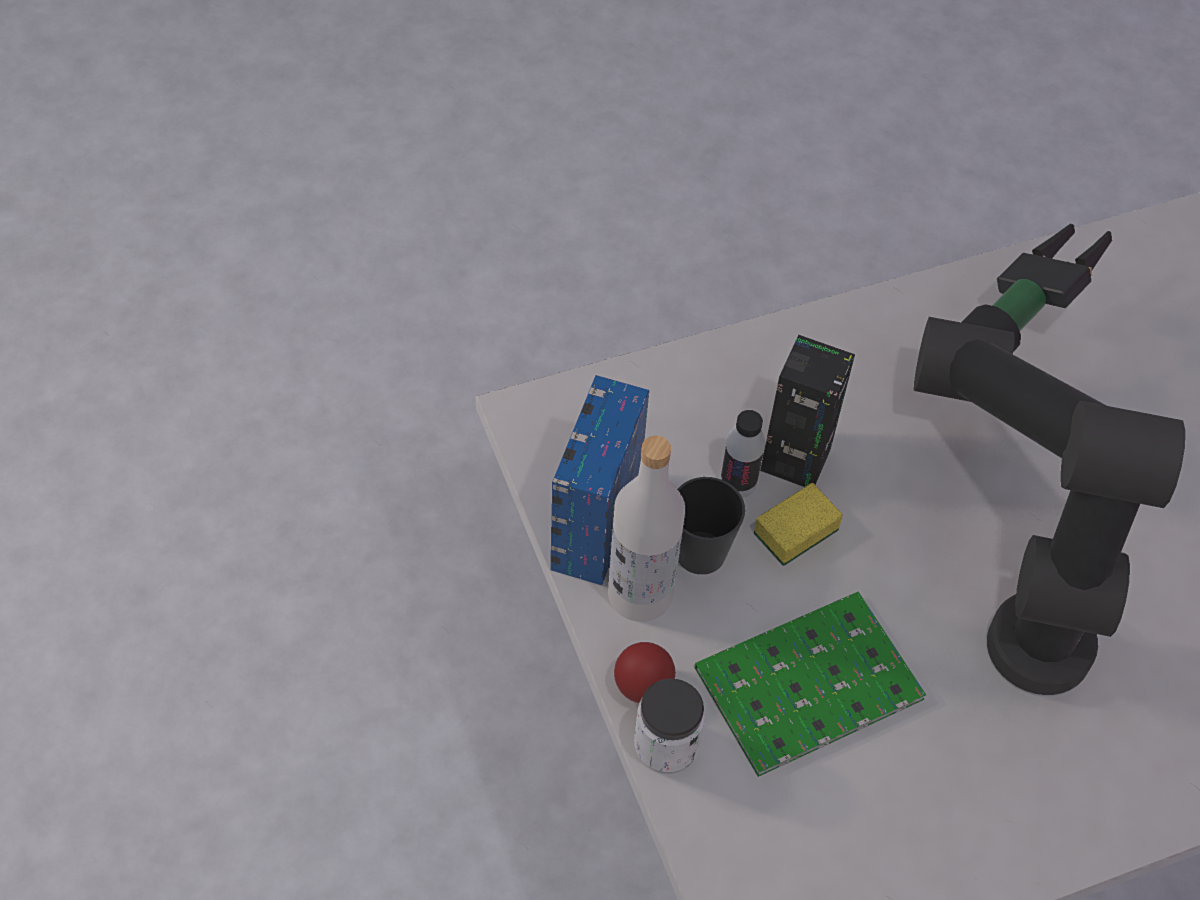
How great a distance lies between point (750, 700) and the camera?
6.337 ft

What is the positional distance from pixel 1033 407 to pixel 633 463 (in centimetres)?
45.0

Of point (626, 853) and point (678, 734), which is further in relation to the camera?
point (626, 853)

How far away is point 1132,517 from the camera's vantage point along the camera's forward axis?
177.0 cm

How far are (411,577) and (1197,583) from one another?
1.200m

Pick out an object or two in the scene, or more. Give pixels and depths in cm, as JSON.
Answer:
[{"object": "bottle", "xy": [646, 538], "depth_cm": 184.4}, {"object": "cup", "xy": [709, 519], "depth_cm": 204.3}]

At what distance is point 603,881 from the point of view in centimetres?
244.8

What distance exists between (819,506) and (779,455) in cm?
7.9

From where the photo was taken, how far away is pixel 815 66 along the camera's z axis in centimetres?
338.2

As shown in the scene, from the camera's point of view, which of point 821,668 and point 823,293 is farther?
point 823,293

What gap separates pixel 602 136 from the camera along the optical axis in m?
3.257

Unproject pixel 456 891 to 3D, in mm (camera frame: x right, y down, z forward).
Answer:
(-201, 619, 2432)

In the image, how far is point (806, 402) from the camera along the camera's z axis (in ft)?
6.478

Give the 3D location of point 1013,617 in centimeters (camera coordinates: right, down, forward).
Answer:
(47.1, 19.1, 197.6)

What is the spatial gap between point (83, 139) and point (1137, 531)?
2.066 metres

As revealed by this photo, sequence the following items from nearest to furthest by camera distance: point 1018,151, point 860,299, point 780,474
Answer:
point 780,474 < point 860,299 < point 1018,151

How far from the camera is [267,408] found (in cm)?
288.3

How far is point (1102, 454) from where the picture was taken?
67.14 inches
